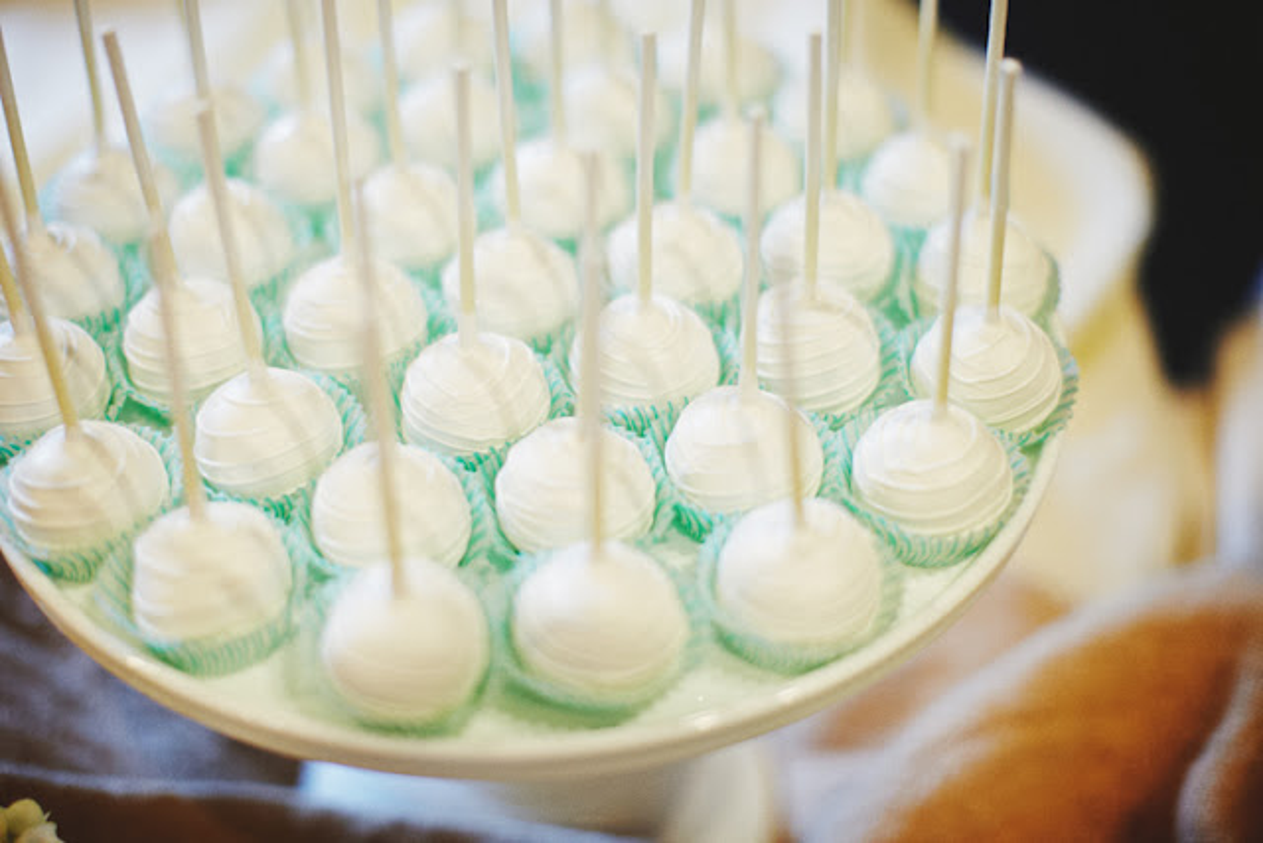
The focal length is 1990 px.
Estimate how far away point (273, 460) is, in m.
0.51
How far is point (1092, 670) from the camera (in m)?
0.60
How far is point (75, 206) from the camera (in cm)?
60.0
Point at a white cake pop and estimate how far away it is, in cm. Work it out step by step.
Pixel: (600, 620)
Opposite edges: (514, 609), (687, 634)
Size in the image = sqrt((687 - 514)^2 + (634 - 609)^2) = 175 px
Real size ≈ 4.1 cm
Distance = focal length * real size / size in the image = 1990 * 4.1 / 175 = 46.6 cm
